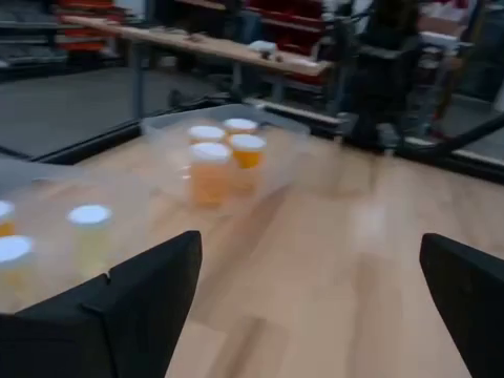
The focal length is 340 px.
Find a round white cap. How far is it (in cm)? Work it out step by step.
Position in the image: (245, 142)
Endpoints: (230, 142), (265, 142)
Size in the image = 265 - 230 = 35 px
Real size ≈ 4.6 cm
Depth = focal length * real size / size in the image = 340 * 4.6 / 35 = 44.7 cm
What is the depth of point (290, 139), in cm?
69.0
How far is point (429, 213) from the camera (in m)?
0.514
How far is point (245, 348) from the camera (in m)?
0.256
